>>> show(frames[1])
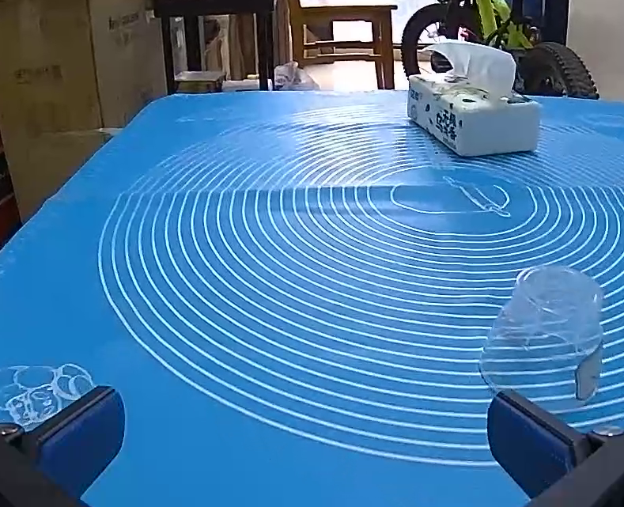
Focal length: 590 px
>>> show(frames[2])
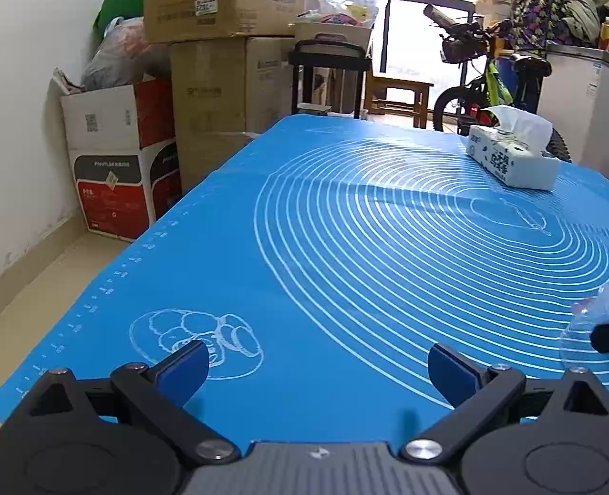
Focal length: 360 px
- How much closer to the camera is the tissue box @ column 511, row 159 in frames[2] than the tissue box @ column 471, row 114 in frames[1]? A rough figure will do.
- 116 mm
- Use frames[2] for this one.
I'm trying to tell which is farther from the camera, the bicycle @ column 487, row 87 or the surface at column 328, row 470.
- the bicycle @ column 487, row 87
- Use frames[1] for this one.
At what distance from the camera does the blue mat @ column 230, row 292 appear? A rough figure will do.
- 338 mm
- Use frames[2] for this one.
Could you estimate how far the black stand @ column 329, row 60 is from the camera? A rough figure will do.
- 756 mm
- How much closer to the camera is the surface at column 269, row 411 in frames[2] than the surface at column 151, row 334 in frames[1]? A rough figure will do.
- 153 mm
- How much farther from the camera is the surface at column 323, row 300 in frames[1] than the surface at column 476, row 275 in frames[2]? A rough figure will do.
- 86 mm
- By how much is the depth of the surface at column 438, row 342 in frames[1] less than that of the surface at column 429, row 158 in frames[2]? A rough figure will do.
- 171 mm
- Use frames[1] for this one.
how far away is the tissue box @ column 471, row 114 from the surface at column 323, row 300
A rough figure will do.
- 262 mm
